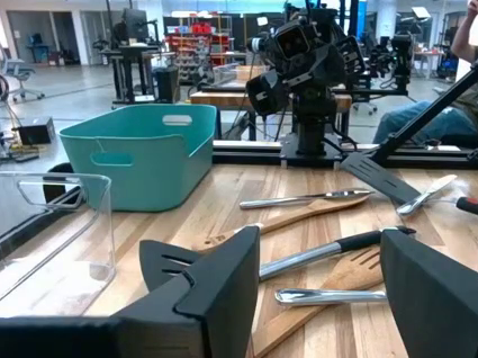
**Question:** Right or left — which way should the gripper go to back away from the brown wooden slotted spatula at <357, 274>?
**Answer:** left

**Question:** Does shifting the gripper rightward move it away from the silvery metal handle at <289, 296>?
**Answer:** yep

